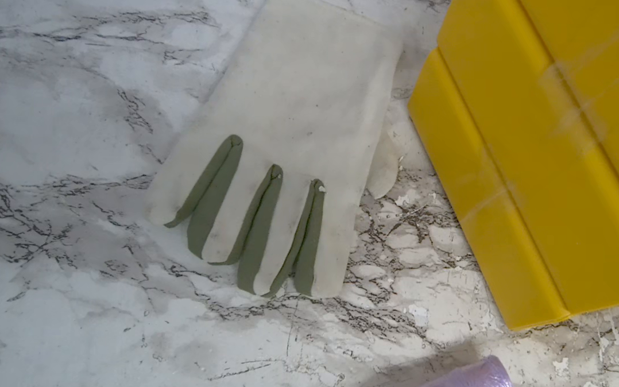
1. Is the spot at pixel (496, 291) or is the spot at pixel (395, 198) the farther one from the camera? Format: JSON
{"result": "spot at pixel (395, 198)"}
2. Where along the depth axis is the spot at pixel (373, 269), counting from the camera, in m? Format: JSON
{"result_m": 0.292}
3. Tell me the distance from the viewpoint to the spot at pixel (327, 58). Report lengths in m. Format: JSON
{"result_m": 0.361}
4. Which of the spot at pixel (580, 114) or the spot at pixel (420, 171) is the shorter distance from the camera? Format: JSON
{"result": "spot at pixel (580, 114)"}
